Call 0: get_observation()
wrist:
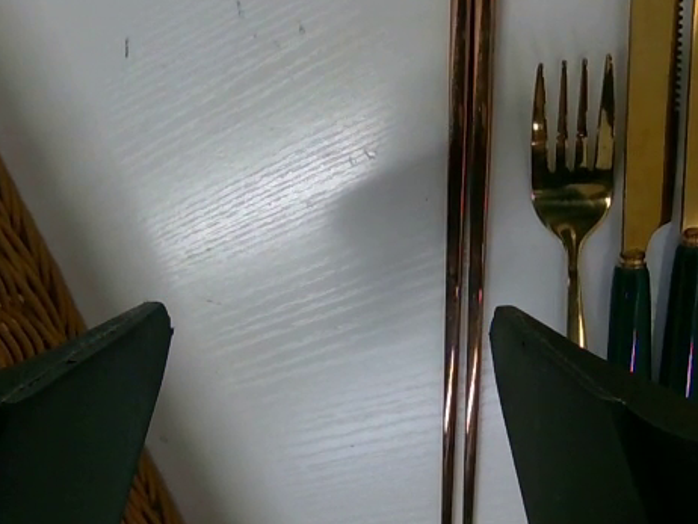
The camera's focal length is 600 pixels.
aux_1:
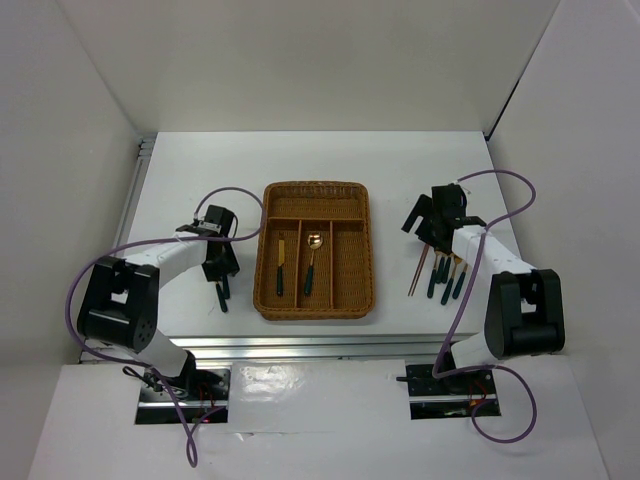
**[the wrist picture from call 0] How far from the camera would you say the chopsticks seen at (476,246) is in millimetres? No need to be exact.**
196 millimetres

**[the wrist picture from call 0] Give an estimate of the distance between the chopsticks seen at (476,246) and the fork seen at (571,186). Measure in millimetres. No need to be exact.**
35 millimetres

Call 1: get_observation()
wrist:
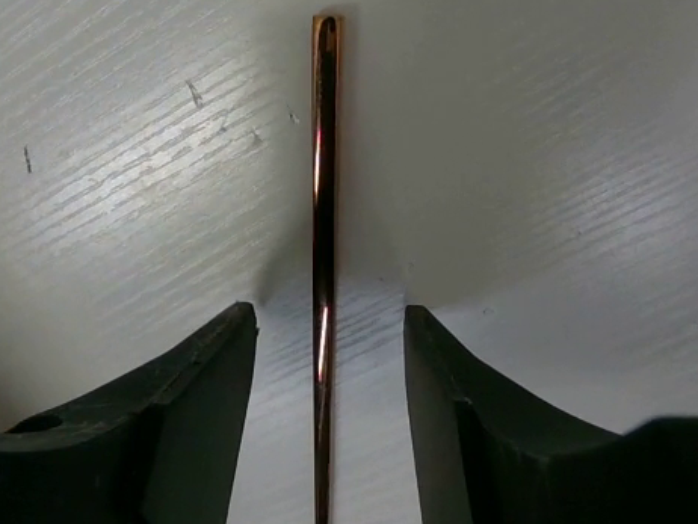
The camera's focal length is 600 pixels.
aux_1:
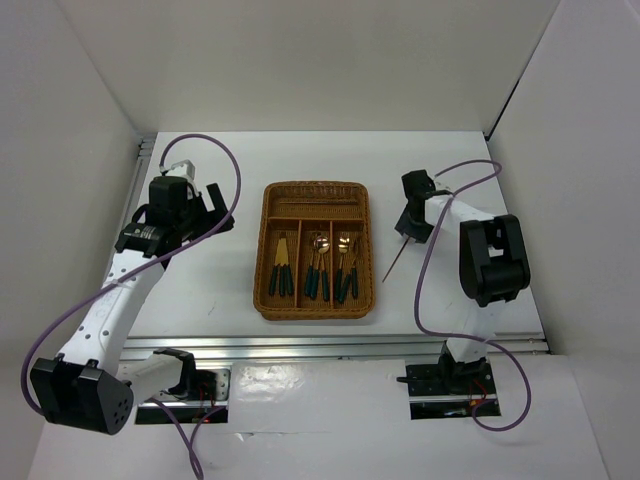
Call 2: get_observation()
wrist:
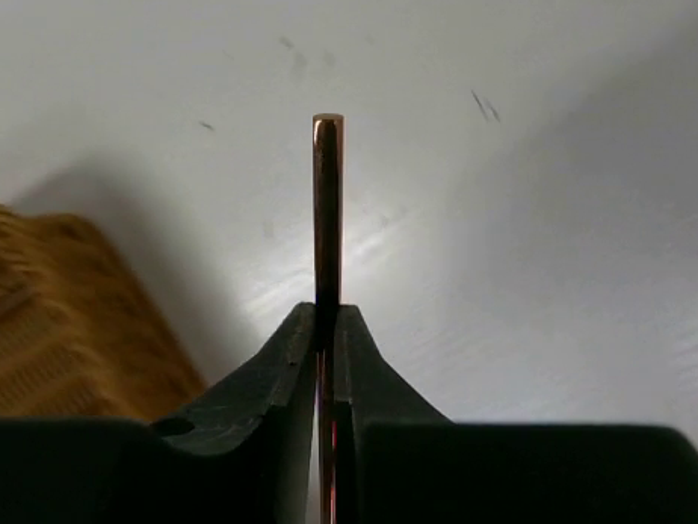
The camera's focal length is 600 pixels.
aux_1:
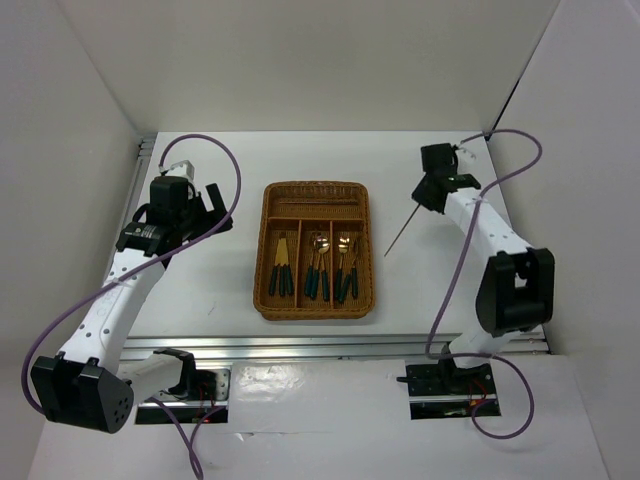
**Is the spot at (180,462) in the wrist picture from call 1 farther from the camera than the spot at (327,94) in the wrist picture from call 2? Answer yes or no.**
No

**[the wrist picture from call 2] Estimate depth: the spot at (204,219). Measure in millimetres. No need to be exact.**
300 millimetres

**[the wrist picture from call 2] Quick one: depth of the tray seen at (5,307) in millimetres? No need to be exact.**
325 millimetres

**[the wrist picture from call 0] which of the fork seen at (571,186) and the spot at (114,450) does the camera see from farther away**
The fork seen at (571,186)

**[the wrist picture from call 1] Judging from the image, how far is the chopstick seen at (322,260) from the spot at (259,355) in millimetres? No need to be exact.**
35 millimetres

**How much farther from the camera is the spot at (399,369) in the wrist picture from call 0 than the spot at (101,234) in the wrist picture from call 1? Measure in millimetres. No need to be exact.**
67 millimetres

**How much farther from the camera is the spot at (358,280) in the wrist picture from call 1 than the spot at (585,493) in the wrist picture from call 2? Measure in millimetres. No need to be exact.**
121 millimetres

